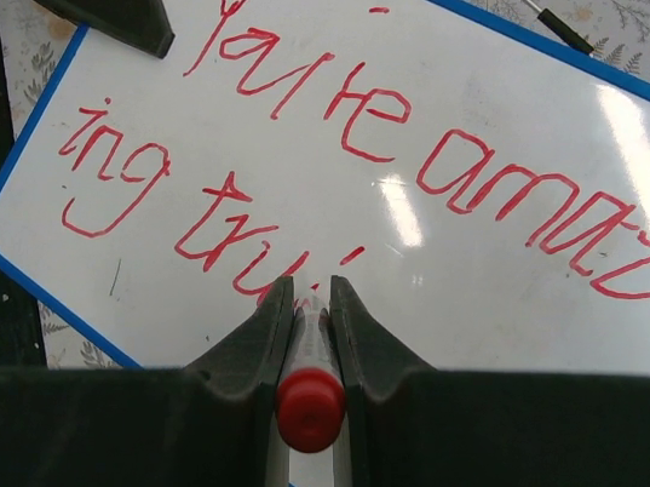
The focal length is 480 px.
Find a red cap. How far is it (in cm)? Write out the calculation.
Location: (311, 396)
Opposite edges: (310, 368), (310, 452)
Size in the image = 452 - 368 = 84 px
Real size ≈ 1.2 cm
Depth = focal length · real size / size in the image = 480 · 1.2 / 84 = 6.9 cm
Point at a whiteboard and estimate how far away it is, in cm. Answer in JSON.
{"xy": [500, 187], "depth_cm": 18.8}
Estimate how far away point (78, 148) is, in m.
0.228
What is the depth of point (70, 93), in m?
0.231
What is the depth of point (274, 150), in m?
0.208
